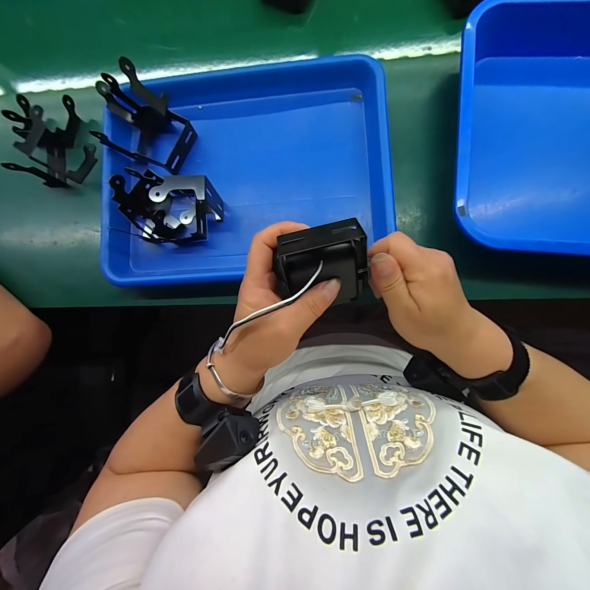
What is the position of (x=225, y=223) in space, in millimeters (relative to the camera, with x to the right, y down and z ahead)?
(-85, -86, 315)

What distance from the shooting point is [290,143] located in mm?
316

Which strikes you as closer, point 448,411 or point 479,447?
point 479,447

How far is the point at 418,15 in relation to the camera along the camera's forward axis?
12.82 inches

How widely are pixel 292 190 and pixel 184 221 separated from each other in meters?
0.136

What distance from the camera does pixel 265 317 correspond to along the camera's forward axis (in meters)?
0.192

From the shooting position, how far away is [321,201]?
306 millimetres

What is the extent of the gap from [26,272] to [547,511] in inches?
21.99

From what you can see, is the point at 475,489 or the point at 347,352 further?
the point at 347,352

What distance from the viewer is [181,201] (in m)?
0.320

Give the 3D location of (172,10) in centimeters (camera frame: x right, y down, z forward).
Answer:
(-17.5, -40.6, 37.1)

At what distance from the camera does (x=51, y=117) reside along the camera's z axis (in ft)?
1.207

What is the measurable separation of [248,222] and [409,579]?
317mm

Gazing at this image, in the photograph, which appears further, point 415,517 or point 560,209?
point 560,209

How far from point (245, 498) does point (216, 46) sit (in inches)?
19.89

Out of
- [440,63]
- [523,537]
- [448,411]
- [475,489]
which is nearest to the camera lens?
[523,537]

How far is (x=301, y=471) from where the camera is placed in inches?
7.16

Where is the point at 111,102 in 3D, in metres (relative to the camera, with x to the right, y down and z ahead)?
(-0.217, -0.228, 0.308)

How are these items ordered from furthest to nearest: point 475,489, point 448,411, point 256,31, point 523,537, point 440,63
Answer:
point 256,31 > point 440,63 > point 448,411 > point 475,489 > point 523,537

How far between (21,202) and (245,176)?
1.023 feet

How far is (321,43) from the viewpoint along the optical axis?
0.336 metres

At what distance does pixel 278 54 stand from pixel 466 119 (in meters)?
0.252

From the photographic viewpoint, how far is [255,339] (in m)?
0.197
